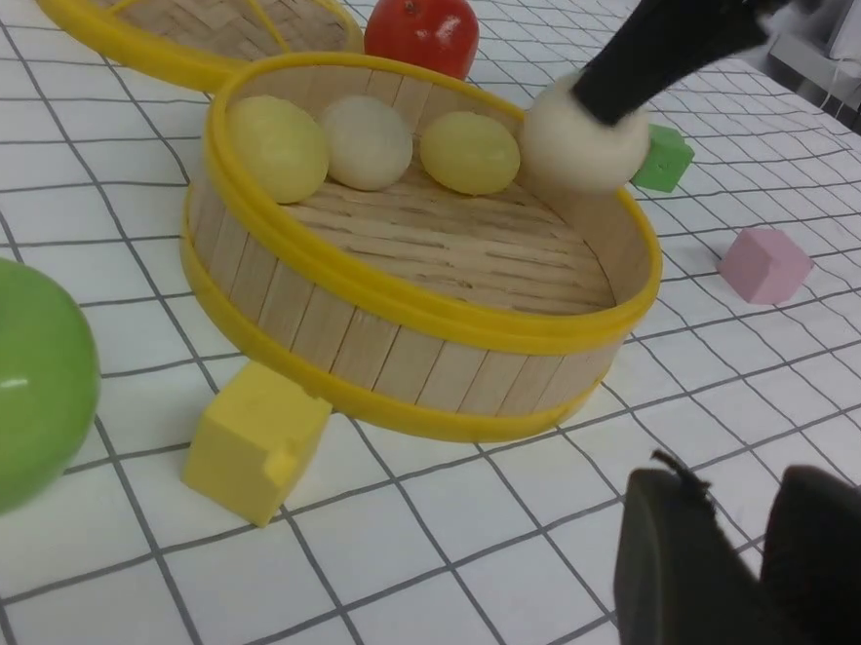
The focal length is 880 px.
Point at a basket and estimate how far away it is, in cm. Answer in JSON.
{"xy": [185, 13], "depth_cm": 53.7}
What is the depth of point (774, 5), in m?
0.337
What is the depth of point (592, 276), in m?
0.442
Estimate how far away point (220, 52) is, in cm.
52.4
